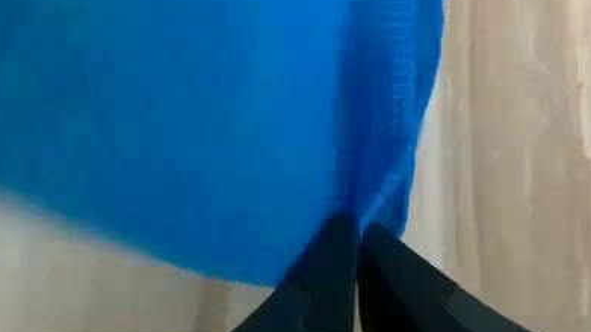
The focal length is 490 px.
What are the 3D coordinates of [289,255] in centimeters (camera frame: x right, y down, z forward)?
(-0.1, 2.0, 10.8)

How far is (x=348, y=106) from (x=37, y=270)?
7.8cm

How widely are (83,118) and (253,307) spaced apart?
0.193ft

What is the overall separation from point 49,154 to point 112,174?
0.015 meters

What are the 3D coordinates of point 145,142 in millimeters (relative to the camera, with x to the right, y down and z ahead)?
(-35, -6, 115)

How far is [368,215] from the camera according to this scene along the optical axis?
0.365 feet

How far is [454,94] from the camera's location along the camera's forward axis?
4.93 inches

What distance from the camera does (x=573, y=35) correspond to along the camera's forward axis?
5.28 inches

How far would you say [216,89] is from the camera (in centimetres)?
11.9

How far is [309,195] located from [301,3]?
50 millimetres

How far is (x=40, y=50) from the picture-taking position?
0.118 m

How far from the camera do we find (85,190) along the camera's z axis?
111 mm

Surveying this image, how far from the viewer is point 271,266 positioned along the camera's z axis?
10.8cm

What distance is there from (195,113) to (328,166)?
0.112 ft

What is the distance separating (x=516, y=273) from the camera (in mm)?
115

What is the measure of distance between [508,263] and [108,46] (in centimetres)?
11.0

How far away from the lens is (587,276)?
4.58 inches

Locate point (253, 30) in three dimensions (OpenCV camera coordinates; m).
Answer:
(-0.011, -0.034, 0.123)
